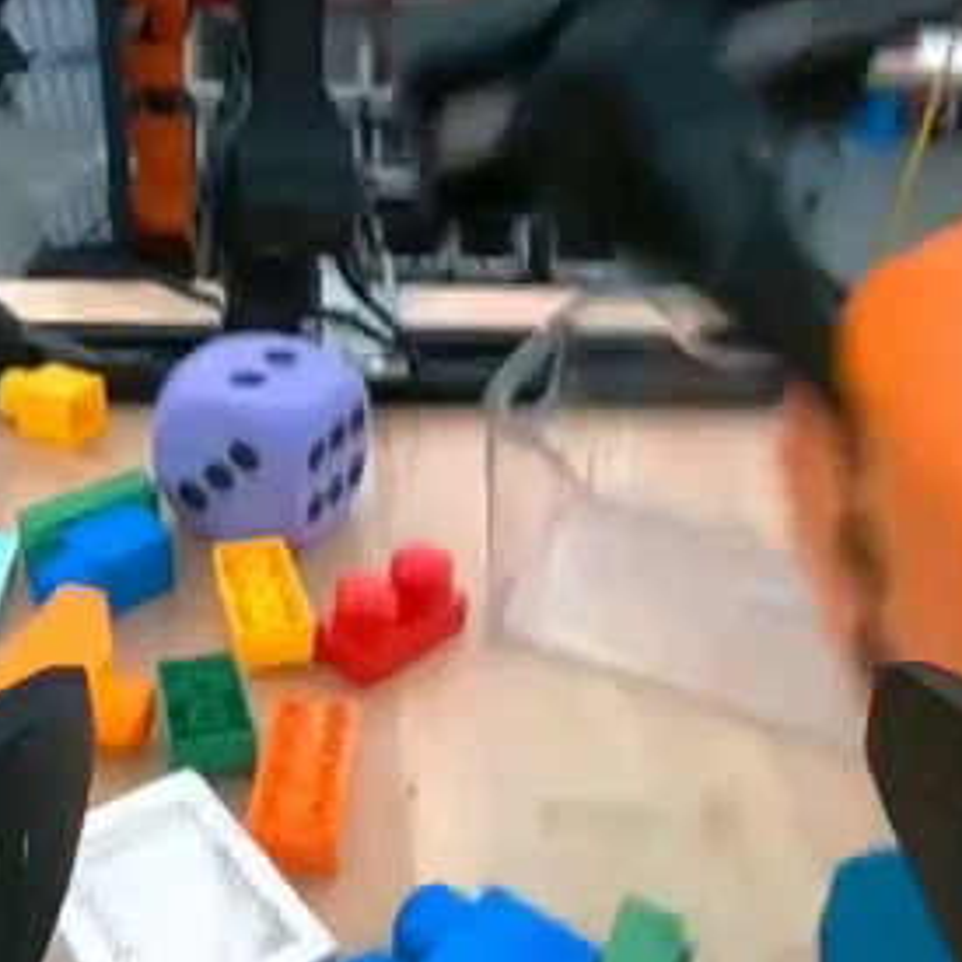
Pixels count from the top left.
Input: Suppose a drawer is sized exactly for the small green brick located at (648, 949). Could the purple die located at (267, 404) go in it?
Output: No
Input: Seen from the camera, is the motion left or right when the hand shifts sideways from where the small green brick located at (648, 949) is to where the purple die located at (267, 404) is?
Output: Left
Input: If you walked around to the far side and faced the camera, would the small green brick located at (648, 949) be on your right or left relative to the purple die located at (267, 404)?
Output: Left
Input: To crop the blue brick located at (110, 554) out of the photo while keeping the small green brick located at (648, 949), which edge should you trim from: top or bottom?
Output: Top
Input: At the same range, which of the purple die located at (267, 404) or the small green brick located at (648, 949) would return fewer points to a depth camera?
Output: The small green brick
Input: If a banner gradually covered the image from the bottom up, which of the blue brick located at (110, 554) or the purple die located at (267, 404) would be hidden first?
Output: The blue brick
